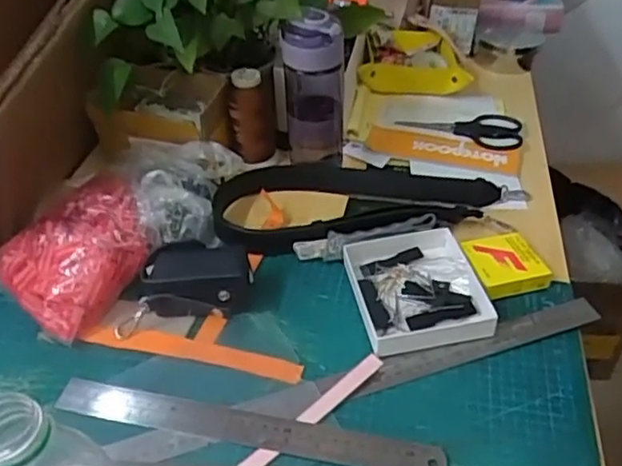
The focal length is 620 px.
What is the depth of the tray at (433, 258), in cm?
61.3
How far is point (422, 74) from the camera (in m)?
0.915
